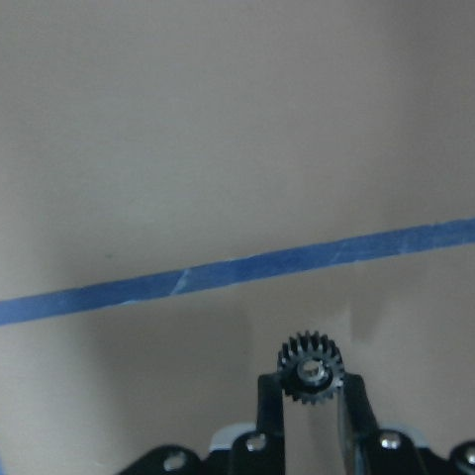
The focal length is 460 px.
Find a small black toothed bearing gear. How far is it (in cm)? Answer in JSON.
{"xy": [309, 360], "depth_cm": 15.7}
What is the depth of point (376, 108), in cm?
16.7
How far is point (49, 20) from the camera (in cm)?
16.0
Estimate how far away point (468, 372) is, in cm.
19.3
